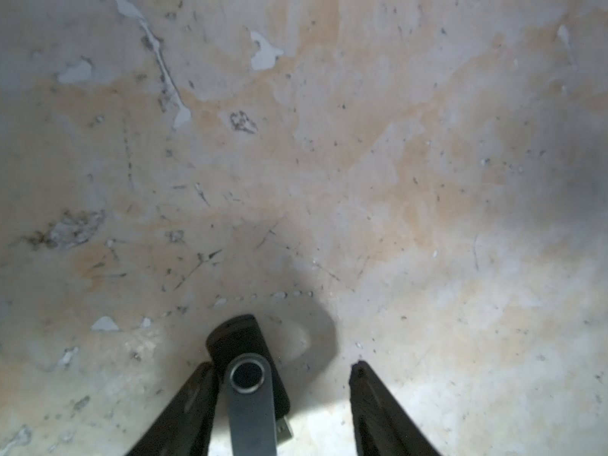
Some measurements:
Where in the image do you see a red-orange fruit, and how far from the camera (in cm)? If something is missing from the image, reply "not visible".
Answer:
not visible
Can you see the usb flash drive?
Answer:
Yes
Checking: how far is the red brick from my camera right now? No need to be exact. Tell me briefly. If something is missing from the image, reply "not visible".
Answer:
not visible
